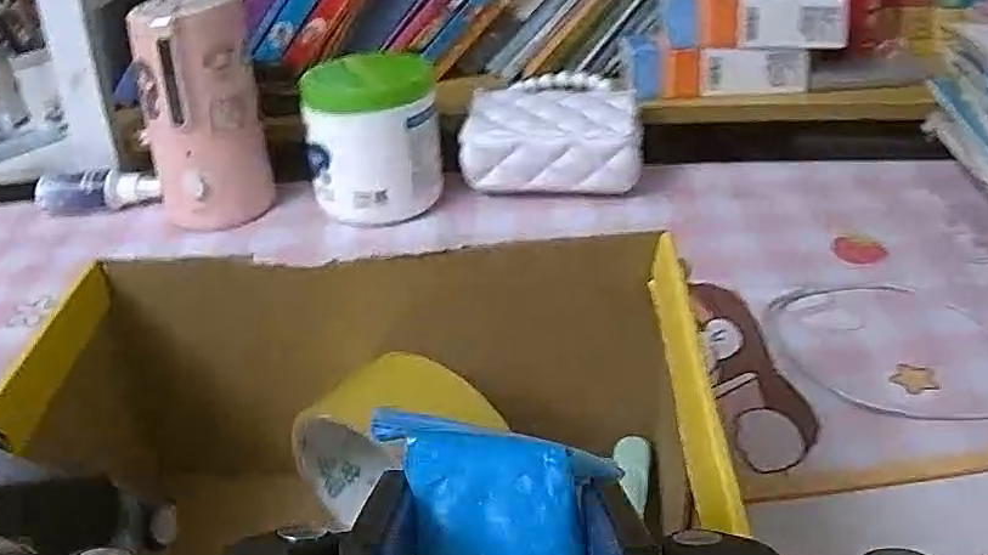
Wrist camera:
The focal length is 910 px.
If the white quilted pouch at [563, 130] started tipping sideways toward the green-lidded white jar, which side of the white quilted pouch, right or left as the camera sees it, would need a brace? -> left
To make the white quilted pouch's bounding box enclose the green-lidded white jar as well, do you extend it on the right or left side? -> left
